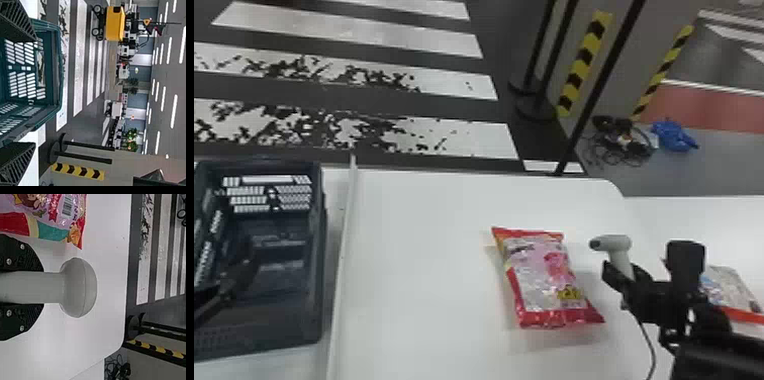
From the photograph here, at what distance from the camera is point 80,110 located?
12.047 ft

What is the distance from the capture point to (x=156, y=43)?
11.818 m

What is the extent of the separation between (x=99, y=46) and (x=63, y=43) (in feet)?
8.406

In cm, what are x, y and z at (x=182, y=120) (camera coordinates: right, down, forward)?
(272.5, 84.0, 498.8)

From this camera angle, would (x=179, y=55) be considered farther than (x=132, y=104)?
No

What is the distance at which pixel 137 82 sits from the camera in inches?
523.76

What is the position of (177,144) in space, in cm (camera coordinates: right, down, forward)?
(269.1, 163.8, 520.1)

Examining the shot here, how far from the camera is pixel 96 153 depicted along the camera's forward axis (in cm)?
304.5

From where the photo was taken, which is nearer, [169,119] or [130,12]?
[169,119]

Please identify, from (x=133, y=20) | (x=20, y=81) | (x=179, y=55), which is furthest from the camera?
(x=133, y=20)

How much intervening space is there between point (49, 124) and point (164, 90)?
7.168 m

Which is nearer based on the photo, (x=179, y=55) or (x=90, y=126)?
(x=90, y=126)

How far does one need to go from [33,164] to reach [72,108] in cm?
258.7

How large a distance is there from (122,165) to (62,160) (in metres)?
0.938

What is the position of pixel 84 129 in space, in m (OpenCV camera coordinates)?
(-0.213, 0.879, 4.117)

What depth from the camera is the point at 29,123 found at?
0.324 metres

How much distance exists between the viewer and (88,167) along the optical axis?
8.327 feet

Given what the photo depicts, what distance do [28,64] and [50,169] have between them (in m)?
2.468

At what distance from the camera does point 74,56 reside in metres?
2.987

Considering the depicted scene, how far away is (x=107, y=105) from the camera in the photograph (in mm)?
7647

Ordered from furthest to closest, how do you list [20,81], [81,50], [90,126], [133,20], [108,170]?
[133,20]
[90,126]
[81,50]
[108,170]
[20,81]

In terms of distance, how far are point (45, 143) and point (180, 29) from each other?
6324mm

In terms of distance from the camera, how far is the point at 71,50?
285.8 centimetres
